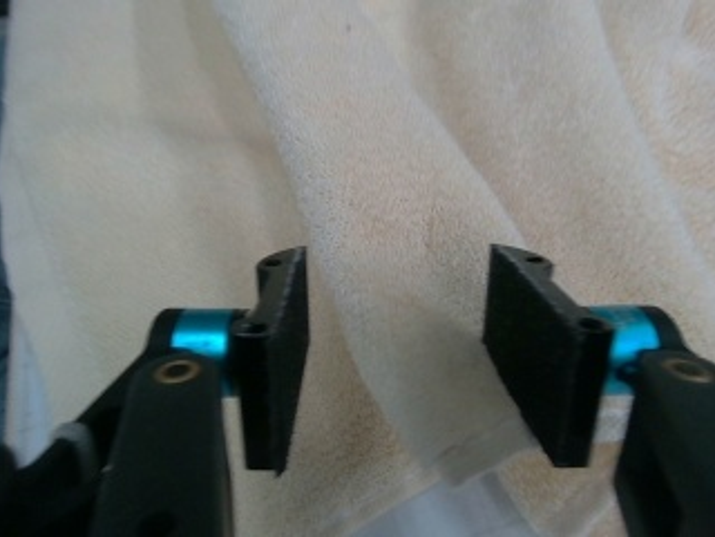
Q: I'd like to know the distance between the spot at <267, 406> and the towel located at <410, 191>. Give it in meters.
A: 0.08 meters
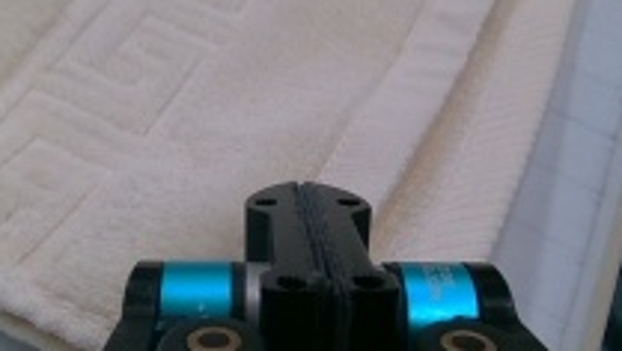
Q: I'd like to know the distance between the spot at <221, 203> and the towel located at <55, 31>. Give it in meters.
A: 0.07 meters
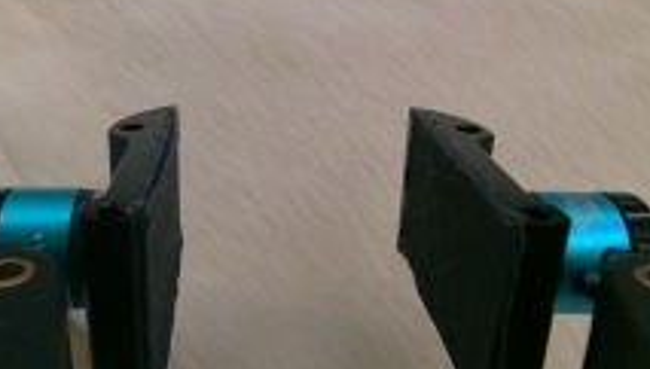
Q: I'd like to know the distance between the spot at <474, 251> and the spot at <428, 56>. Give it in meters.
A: 0.11 meters
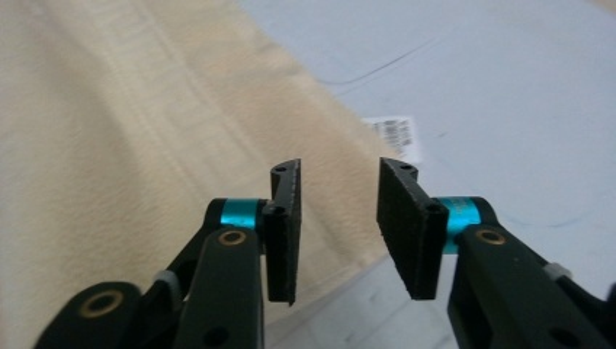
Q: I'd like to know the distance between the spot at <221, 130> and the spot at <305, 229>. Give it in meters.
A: 0.07 meters
